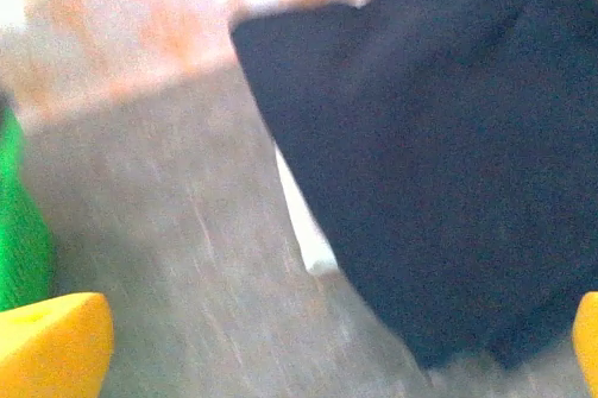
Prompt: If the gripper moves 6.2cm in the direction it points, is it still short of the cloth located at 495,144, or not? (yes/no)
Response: yes

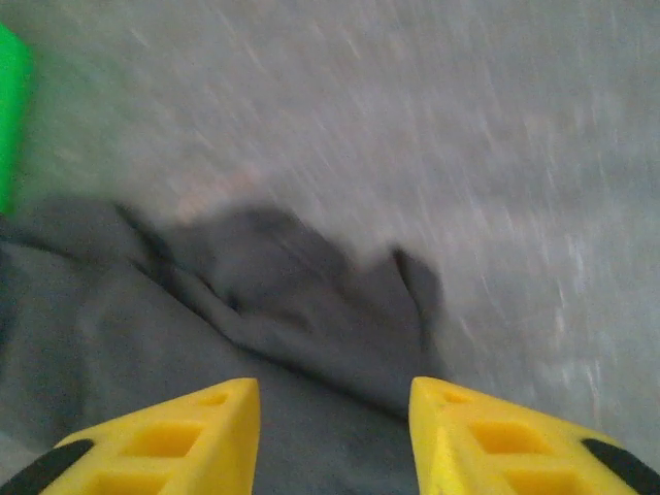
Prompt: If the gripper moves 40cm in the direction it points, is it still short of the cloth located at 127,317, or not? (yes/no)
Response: no

